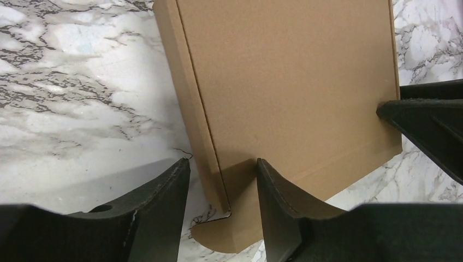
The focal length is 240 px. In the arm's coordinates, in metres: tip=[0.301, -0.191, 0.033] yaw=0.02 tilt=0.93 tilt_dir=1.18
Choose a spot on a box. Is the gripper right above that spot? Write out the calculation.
Box: at (283, 68)
Where the gripper would land: (222, 163)
Error right in the picture ≈ 0.040 m
Error up in the picture ≈ 0.061 m
Picture right, in the arm's axes = (cos(yaw), sin(yaw)) = (cos(0.02), sin(0.02)) = (1.000, 0.020)
Picture up, in the arm's axes = (-sin(yaw), cos(yaw)) = (-0.020, 1.000)
Move = error right * picture right + error up * picture up = 0.040 * (1.000, 0.020) + 0.061 * (-0.020, 1.000) = (0.039, 0.062) m
Target = tip + move = (0.301, -0.191) + (0.039, 0.062) = (0.340, -0.129) m
Distance to move = sqrt(0.039^2 + 0.062^2) = 0.073 m
Lined up (within 0.02 m)? 0.073 >= 0.02, so no
